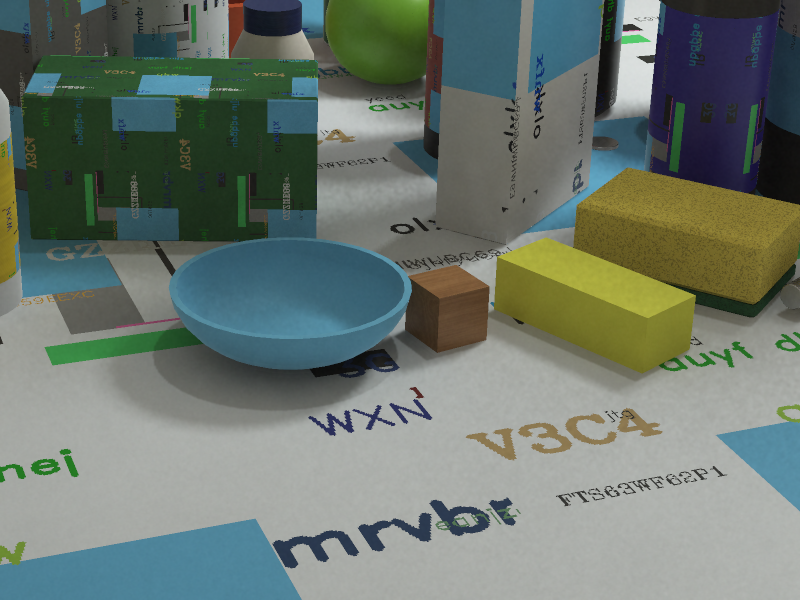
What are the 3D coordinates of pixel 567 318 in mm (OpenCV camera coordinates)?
(71, 8, 712)

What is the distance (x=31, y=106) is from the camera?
2.516 ft

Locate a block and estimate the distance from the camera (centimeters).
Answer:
(447, 308), 69.5 centimeters

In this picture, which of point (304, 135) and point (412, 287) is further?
point (304, 135)

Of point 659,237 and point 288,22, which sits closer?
point 659,237

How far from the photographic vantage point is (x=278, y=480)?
23.86 inches

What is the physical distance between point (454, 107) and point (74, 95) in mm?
176

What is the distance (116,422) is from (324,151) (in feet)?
1.022

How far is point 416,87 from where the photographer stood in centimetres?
102.3

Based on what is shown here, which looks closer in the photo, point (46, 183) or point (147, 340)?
point (147, 340)

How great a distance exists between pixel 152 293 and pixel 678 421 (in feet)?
0.792

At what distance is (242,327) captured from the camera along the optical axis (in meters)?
0.709

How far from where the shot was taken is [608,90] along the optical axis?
974 millimetres

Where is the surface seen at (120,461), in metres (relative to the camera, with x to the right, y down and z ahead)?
(-0.102, 0.059, 0.615)

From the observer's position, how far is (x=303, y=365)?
0.664 meters

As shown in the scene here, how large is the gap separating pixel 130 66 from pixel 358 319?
19.0 cm

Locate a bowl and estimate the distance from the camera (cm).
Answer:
(290, 300), 73.0 cm

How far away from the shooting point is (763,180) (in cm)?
87.5

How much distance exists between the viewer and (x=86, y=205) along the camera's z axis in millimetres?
789
